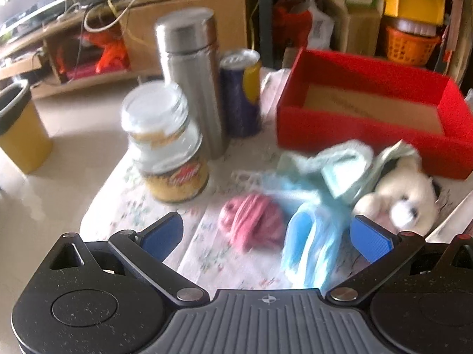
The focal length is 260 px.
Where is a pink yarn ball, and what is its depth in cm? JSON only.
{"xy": [252, 223], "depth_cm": 22.6}
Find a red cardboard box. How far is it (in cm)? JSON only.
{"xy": [374, 134], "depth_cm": 29.1}
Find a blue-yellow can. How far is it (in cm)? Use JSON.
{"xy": [241, 93], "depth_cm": 30.7}
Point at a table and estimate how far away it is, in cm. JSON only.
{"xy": [140, 201], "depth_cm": 29.5}
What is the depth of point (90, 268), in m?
0.061
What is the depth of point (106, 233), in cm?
26.2
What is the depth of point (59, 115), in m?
0.900
